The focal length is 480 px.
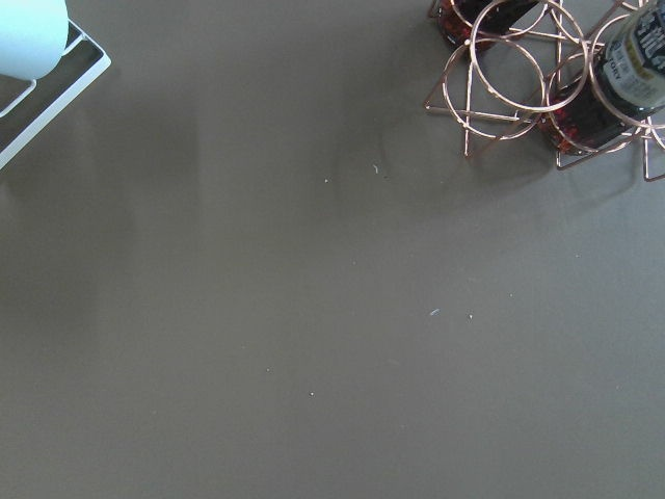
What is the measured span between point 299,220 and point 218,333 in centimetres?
11.6

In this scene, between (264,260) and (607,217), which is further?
(607,217)

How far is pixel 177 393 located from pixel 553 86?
0.434m

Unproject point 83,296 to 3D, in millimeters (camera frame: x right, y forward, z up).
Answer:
(-202, 391, -36)

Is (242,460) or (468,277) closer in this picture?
(242,460)

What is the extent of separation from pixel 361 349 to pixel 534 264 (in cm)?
17.6

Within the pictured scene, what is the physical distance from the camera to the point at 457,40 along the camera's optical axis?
43.6 cm

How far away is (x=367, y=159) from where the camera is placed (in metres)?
0.430

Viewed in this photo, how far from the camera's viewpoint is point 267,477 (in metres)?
0.394

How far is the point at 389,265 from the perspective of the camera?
0.423m

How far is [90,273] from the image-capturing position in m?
0.393

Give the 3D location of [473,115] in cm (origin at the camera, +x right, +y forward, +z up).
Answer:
(12.9, 44.3, 12.5)

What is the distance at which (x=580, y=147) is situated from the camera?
413 millimetres

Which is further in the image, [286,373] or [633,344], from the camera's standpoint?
[633,344]

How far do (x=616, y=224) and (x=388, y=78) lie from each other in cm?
25.3

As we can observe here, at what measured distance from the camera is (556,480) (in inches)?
16.62

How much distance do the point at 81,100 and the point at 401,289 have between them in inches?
12.43

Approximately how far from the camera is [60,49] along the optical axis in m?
0.322

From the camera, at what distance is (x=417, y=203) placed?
43.1cm

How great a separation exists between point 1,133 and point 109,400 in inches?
9.29

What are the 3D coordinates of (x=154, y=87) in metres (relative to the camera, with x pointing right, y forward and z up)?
(-0.153, 0.414, 0.141)
